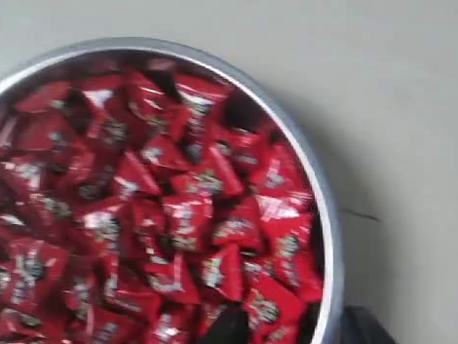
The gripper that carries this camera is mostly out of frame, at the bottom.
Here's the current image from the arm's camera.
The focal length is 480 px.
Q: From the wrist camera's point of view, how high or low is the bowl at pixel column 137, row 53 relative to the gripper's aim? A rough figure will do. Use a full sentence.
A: Measured in the wrist cam image, the bowl's vertical distance from the end effector's aim line is 6 cm up.
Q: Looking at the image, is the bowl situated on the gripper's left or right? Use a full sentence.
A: To reach the bowl, the hand has to go left.
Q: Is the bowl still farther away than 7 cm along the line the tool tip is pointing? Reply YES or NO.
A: YES
